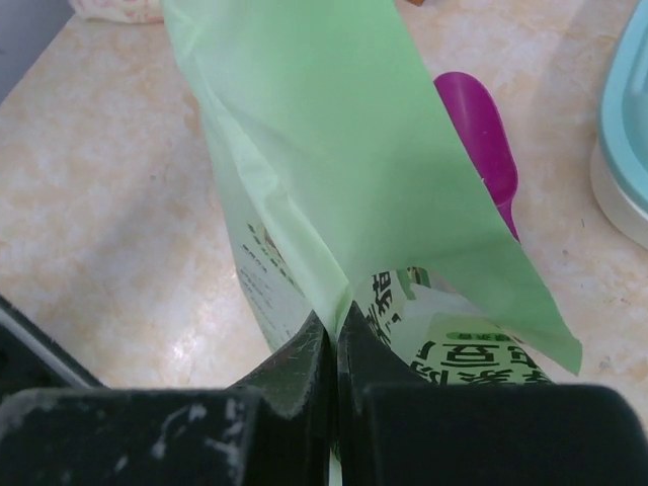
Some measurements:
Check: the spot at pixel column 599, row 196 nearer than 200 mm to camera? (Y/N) N
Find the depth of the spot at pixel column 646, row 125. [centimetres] 25.9 cm
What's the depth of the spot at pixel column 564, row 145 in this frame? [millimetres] 380 mm
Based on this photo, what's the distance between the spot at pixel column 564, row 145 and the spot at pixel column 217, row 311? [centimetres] 34.9 cm
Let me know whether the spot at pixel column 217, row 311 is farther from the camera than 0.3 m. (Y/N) Y
